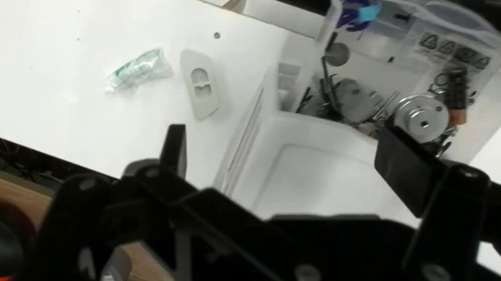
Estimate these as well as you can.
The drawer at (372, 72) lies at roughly 30.3 cm from the camera.
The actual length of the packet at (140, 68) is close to 8.2 cm.
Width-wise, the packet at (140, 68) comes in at 3.7 cm.
